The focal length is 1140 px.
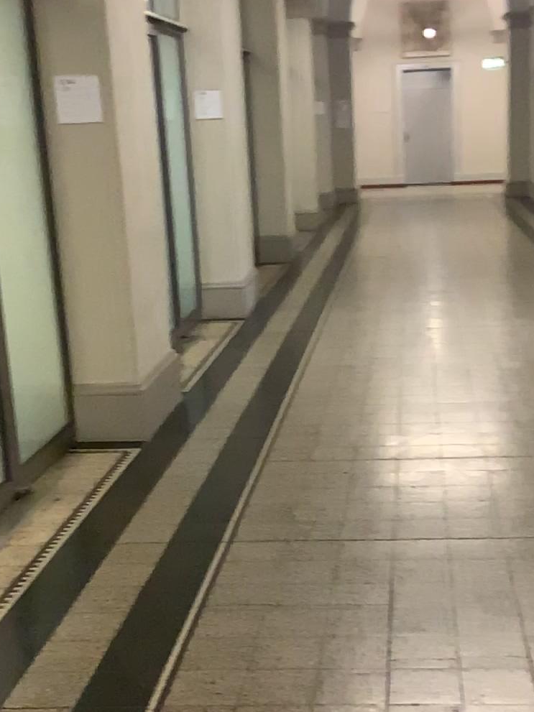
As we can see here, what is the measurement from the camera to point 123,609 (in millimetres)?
3669

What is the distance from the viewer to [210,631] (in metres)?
3.48

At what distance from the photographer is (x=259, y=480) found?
4.86 m

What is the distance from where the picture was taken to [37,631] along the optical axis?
3.54 m

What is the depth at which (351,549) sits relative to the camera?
404 cm

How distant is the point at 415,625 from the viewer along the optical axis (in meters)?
3.42
